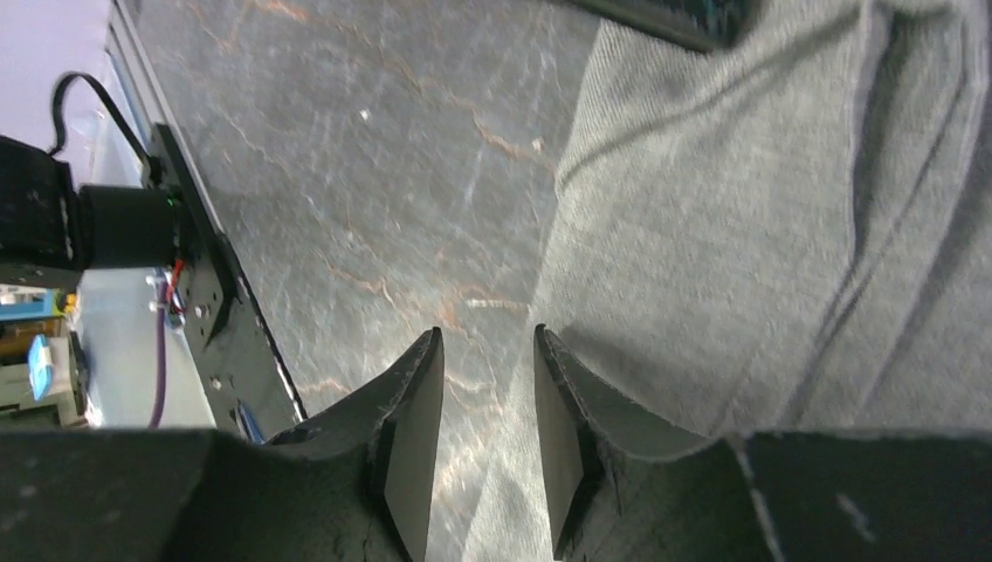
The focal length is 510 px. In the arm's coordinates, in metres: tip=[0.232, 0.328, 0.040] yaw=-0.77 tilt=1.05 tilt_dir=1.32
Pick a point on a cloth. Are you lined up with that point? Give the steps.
Cloth: at (766, 280)
Spot straight below the gripper: (550, 329)
Error right in the picture: about 0.067 m
Error up in the picture: about 0.018 m
Picture right, in the arm's axes = (cos(yaw), sin(yaw)) = (cos(-0.77), sin(-0.77)) = (0.718, -0.696)
Picture up, in the arm's axes = (-sin(yaw), cos(yaw)) = (0.696, 0.718)
Move = error right * picture right + error up * picture up = 0.067 * (0.718, -0.696) + 0.018 * (0.696, 0.718) = (0.061, -0.034) m
New position = tip + move = (0.232, 0.328) + (0.061, -0.034) = (0.293, 0.294) m
Length of the move = sqrt(0.061^2 + (-0.034)^2) = 0.070 m
Lined up (within 0.02 m)? 0.070 >= 0.02, so no
